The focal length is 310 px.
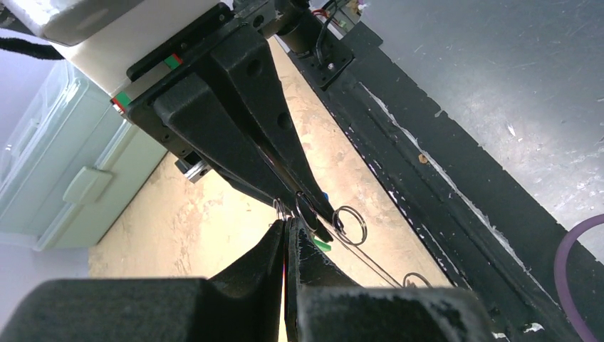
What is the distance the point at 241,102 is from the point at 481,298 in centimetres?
29.5

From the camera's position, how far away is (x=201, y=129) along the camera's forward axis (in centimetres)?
12.4

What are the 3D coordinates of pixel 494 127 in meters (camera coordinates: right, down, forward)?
(0.200, -0.049, 0.323)

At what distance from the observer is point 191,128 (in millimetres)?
121

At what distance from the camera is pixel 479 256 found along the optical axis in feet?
0.989

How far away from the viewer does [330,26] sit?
50.1cm

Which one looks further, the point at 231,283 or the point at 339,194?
the point at 339,194

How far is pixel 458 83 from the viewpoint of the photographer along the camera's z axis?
35.8cm

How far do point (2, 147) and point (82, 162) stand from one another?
1.011 feet

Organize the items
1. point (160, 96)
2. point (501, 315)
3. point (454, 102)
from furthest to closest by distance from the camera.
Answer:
point (454, 102), point (501, 315), point (160, 96)

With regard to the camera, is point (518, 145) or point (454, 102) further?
point (454, 102)

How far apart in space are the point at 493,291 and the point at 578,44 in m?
0.257

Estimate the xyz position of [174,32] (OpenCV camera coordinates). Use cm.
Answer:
(-5.2, -5.5, 11.9)

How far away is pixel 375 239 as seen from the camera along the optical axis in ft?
1.212

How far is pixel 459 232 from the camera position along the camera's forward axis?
317 millimetres

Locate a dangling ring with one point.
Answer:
(349, 225)

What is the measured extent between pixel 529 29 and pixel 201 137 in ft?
1.243

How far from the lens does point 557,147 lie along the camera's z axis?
28.8 cm

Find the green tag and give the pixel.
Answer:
(320, 246)
